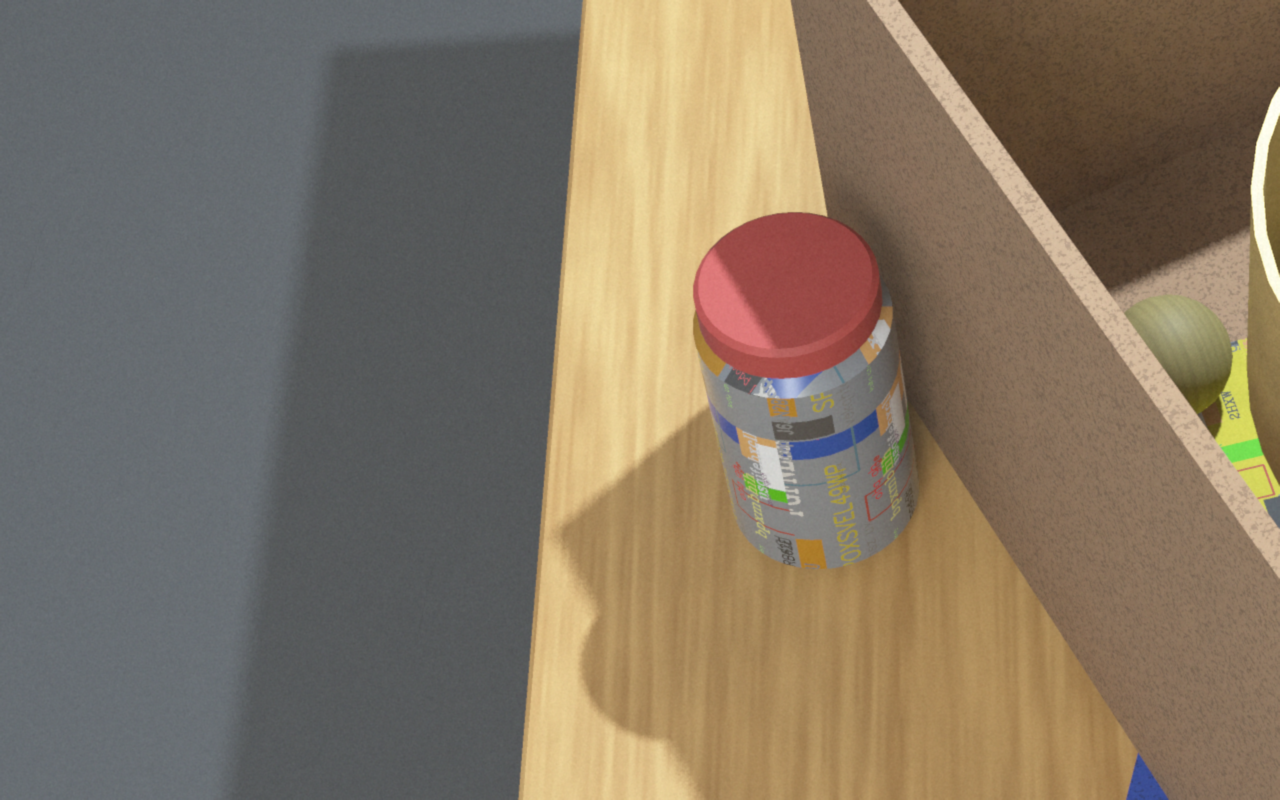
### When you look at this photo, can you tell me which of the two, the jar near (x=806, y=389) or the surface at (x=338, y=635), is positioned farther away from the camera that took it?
surface at (x=338, y=635)

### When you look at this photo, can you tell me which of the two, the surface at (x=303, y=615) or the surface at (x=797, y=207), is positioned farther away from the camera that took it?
surface at (x=303, y=615)

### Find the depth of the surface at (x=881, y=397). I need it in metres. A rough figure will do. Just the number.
1.1

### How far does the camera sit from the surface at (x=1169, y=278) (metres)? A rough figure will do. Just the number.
1.2

